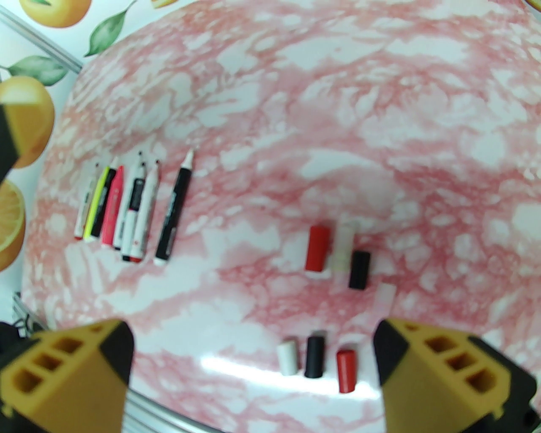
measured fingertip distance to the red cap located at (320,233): 14.7 cm.
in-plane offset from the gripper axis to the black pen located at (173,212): Left by 9.0 cm / down by 6.2 cm.
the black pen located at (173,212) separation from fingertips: 23.3 cm.
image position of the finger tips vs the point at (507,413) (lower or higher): Higher.
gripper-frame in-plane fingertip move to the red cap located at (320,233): Right by 5.2 cm / down by 4.0 cm.
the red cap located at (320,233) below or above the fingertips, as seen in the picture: Above.
